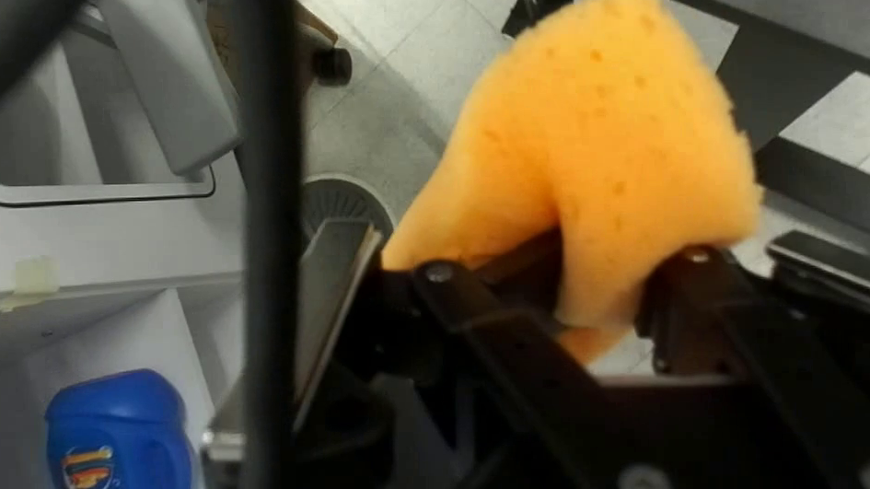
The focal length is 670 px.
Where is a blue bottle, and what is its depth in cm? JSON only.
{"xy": [116, 448], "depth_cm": 38.4}
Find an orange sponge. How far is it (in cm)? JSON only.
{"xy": [599, 148], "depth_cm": 12.3}
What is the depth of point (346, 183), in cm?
107.7
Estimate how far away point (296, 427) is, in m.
0.084
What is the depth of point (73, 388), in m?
0.411
